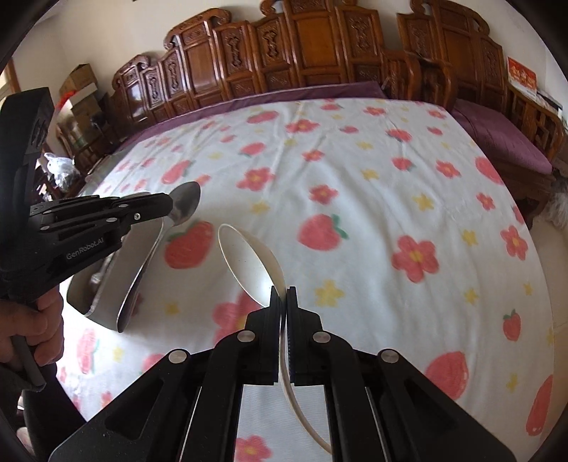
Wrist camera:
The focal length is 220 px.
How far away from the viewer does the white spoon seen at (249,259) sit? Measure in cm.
14.0 cm.
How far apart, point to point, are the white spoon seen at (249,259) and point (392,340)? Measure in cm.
13.6 cm.
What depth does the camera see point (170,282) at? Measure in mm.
242 mm.
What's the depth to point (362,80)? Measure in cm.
85.4 cm.
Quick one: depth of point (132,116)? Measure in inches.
50.7 in.
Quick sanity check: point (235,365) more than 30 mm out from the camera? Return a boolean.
True
